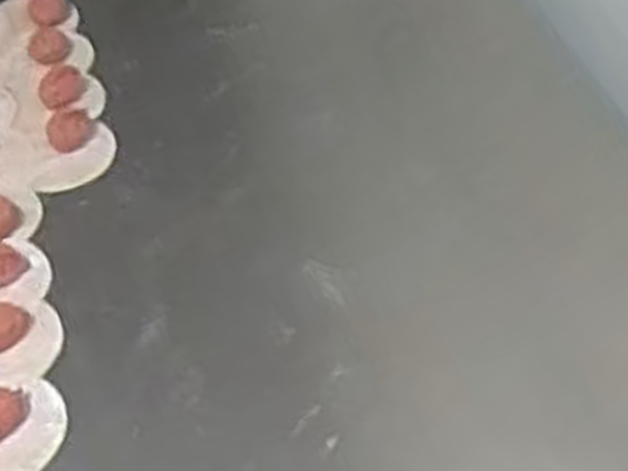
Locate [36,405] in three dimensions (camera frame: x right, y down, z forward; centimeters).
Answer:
(-16.4, 10.1, 65.9)

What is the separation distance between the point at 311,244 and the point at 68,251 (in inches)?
6.69

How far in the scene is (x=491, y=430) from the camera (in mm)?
624

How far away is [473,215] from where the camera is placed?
82.4 centimetres

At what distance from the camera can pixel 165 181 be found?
814 millimetres

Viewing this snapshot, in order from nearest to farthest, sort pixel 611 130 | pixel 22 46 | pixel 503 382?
pixel 503 382 < pixel 611 130 < pixel 22 46

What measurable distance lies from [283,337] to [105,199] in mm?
199

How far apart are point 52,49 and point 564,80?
418mm

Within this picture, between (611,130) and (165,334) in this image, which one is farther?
(611,130)

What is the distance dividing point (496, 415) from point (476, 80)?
0.326 m

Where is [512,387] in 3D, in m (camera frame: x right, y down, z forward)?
(0.117, 0.090, 0.643)

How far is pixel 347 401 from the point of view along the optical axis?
2.144ft

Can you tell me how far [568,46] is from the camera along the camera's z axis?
0.838 metres

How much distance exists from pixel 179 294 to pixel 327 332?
105 millimetres

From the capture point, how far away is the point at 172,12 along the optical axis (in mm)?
1021

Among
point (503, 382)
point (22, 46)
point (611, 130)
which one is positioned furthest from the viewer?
point (22, 46)

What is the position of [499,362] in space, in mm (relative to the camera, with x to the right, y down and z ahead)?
(112, 77, 656)

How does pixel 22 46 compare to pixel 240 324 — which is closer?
pixel 240 324

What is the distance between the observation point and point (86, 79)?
90.3 centimetres

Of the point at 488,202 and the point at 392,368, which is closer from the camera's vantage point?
the point at 392,368

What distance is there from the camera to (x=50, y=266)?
29.91 inches

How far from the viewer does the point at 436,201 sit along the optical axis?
82.7cm

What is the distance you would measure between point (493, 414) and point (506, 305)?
0.263 feet
